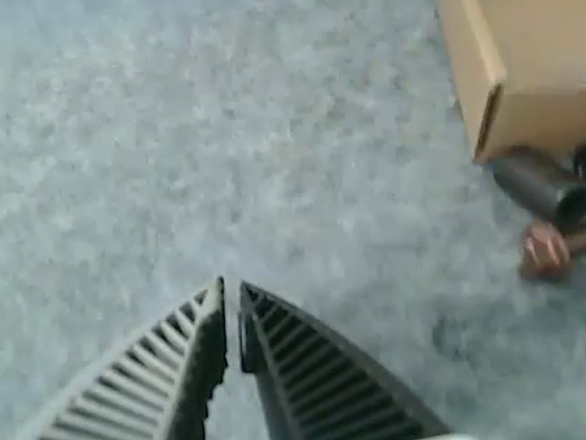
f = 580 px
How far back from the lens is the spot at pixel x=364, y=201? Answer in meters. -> 0.207 m
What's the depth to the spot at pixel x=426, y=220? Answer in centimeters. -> 20.2 cm
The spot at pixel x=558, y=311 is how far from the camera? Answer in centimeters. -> 18.3 cm
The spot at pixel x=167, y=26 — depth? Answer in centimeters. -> 25.9 cm
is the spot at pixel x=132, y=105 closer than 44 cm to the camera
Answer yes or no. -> Yes
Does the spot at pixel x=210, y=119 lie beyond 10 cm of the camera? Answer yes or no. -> Yes
